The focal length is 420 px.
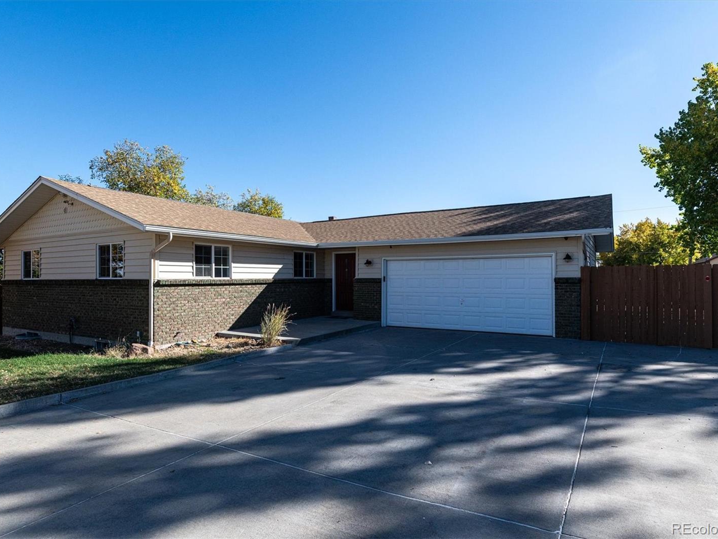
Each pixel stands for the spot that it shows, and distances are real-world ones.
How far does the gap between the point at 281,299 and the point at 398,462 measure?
10980mm

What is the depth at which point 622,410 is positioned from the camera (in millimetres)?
5534

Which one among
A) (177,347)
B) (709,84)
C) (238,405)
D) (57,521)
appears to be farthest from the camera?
(709,84)

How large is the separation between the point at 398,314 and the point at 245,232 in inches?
222

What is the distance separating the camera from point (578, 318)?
1143 centimetres

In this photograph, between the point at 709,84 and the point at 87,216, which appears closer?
the point at 87,216

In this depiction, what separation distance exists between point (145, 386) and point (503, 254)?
9.79 meters

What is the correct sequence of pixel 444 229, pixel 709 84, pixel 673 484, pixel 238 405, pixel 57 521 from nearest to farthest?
1. pixel 57 521
2. pixel 673 484
3. pixel 238 405
4. pixel 444 229
5. pixel 709 84

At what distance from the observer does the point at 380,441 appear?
455 cm

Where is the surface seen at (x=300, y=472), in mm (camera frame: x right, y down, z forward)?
(-533, 1851, 3822)

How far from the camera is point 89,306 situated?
482 inches

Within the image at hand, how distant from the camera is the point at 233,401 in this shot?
6131 mm

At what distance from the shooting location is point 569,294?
11524 millimetres

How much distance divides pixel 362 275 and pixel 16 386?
10.2 m

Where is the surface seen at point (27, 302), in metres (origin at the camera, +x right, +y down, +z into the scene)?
(-11.58, 1.15, 14.37)

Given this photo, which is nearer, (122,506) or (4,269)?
(122,506)

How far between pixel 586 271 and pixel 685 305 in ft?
7.37

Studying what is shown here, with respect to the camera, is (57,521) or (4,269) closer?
(57,521)

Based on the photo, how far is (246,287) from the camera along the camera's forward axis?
1319 centimetres

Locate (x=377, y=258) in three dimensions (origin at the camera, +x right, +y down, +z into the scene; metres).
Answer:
(0.62, -0.40, 14.64)

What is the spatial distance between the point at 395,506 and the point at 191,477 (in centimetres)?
186

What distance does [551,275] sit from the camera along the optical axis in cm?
1176

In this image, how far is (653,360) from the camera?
881 centimetres
